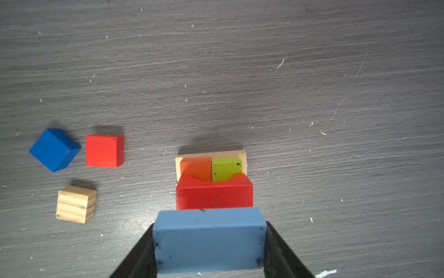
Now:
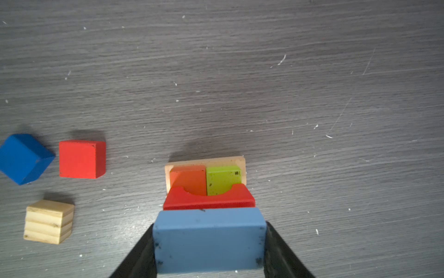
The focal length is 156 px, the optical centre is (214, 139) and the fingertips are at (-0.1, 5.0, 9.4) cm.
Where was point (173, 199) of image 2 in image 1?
[184, 183]
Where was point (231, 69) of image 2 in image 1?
[235, 72]
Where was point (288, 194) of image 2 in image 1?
[285, 185]
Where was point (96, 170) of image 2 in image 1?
[116, 161]
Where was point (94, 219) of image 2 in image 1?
[113, 203]
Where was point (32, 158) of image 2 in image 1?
[63, 149]
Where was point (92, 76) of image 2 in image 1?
[112, 78]
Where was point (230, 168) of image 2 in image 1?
[233, 160]
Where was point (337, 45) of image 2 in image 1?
[332, 50]
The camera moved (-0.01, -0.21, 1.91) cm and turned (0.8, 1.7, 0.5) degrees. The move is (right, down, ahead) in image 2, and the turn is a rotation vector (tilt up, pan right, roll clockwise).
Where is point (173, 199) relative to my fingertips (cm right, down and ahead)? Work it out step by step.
In image 1: (184, 183)
Lens distortion: small, but non-square pixels can throw off triangulation
Depth by eye ≈ 10.3 cm
Right of the camera ≈ -2.7 cm
Down from the camera ≈ 3.7 cm
From the fingertips = (right, down, depth) − fingertips = (-2.7, 3.7, 10.3) − (-0.1, 5.0, 9.4) = (-2.6, -1.3, 0.9) cm
Between the fingers? maybe
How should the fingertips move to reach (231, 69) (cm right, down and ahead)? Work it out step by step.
In image 1: (235, 72)
Lens distortion: small
Corrected for the turn = (235, 72) rotated by (-0.8, -1.7, -0.5) degrees = (230, 75)
Parallax in y = 75 − 69 = 6 px, too small to triangulate
Depth by eye ≈ 14.9 cm
Right of the camera ≈ 1.6 cm
Down from the camera ≈ -6.3 cm
From the fingertips = (right, down, depth) − fingertips = (1.6, -6.3, 14.9) − (-0.1, 5.0, 9.4) = (1.7, -11.3, 5.5) cm
Between the fingers? no
